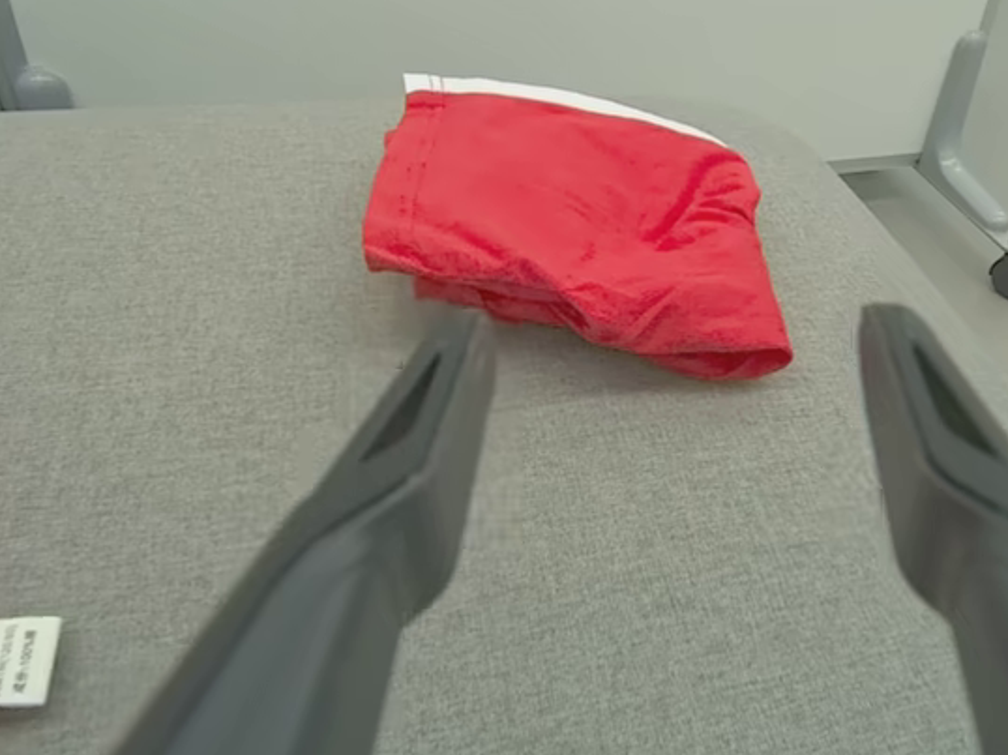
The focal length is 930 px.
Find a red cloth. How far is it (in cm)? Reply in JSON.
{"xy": [563, 210], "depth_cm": 35.4}
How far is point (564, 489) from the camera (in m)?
0.29
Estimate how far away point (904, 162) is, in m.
1.11
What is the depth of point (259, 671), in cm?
6.1
